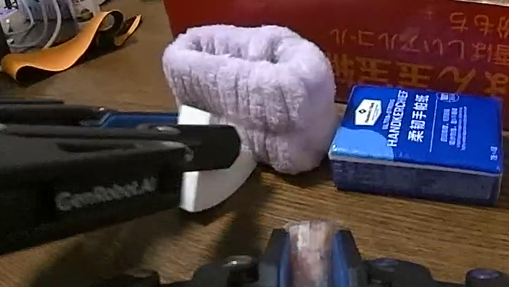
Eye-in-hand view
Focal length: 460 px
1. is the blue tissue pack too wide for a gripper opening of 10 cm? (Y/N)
N.
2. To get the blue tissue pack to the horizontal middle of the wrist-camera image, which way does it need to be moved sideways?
Left.
